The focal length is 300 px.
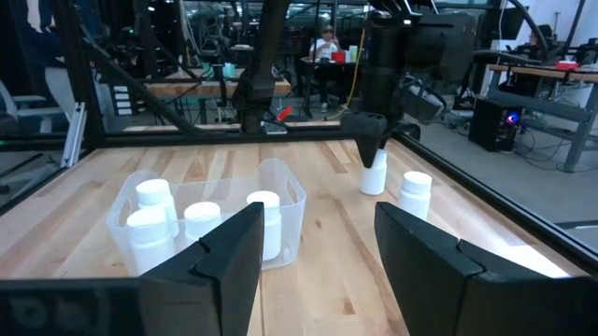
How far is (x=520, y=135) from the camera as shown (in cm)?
329.4

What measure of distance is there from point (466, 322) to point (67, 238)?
467mm

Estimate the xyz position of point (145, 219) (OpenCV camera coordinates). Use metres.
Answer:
(-0.143, 0.049, 0.287)

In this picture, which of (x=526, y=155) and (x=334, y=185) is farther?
(x=526, y=155)

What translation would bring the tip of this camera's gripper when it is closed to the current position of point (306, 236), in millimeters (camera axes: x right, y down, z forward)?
(2, 71, 290)

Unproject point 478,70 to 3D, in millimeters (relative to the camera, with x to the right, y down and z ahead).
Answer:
(2189, -1175, 3607)

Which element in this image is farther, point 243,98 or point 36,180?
point 243,98

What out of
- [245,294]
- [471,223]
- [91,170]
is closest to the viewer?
[245,294]

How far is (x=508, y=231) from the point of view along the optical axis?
0.411 m

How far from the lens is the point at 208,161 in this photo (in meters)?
0.636

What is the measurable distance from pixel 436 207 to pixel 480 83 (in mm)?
3862

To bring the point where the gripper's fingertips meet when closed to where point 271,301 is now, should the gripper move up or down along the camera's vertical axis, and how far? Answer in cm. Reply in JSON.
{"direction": "down", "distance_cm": 11.3}

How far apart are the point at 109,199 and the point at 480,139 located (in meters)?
3.656

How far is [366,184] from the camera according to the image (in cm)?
50.9

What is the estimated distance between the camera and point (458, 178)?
559 millimetres

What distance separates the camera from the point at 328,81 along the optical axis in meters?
4.519

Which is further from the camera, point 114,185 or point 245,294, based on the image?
point 114,185

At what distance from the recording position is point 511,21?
3195 mm

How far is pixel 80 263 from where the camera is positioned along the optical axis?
0.343 m

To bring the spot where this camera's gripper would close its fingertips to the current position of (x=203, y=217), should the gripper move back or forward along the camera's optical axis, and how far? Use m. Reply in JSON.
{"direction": "forward", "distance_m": 0.188}

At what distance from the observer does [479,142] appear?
330.9 centimetres

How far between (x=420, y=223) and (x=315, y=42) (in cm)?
413.3

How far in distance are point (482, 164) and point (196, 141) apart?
9.704 ft

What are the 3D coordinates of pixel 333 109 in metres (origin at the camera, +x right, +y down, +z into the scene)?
(0.564, -0.903, 4.671)

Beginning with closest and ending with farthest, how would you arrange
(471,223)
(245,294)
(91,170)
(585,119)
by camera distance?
(245,294) → (471,223) → (91,170) → (585,119)

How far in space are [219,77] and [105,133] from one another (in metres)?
1.025

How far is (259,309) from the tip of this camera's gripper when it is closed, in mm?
220
